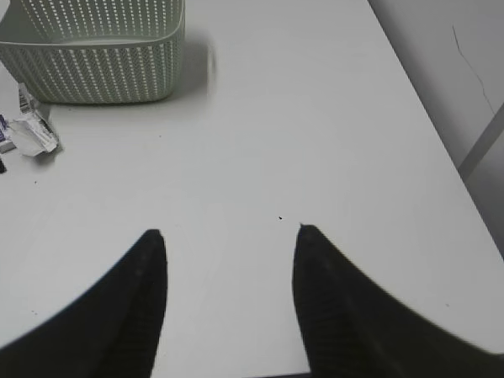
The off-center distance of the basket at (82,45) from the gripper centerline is 14.0 centimeters left.
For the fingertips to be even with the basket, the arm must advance 32.2 centimeters.
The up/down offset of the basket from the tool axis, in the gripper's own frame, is 2.0 centimeters up.
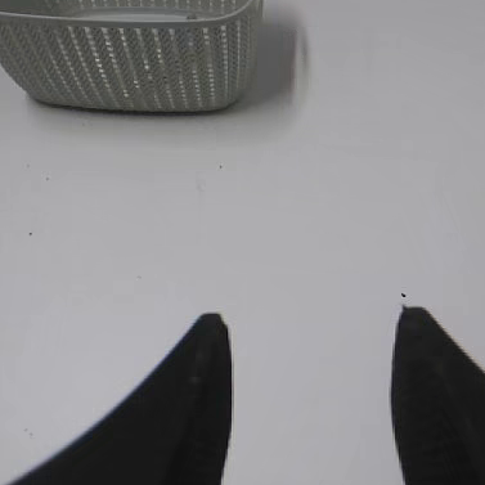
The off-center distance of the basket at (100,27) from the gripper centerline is 13.3 centimeters left.
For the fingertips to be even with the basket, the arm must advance 33.3 centimeters.
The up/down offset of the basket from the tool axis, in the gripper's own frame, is 2.2 centimeters up.
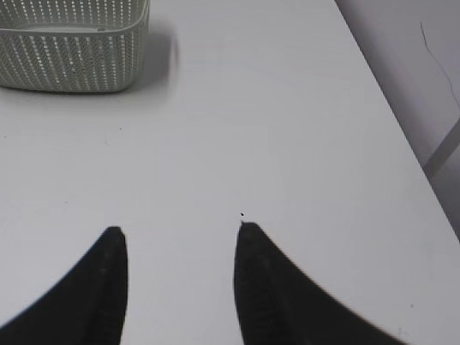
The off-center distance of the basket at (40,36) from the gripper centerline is 13.3 centimeters left.
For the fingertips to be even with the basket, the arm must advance 33.2 centimeters.
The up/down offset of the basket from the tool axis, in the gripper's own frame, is 2.2 centimeters up.
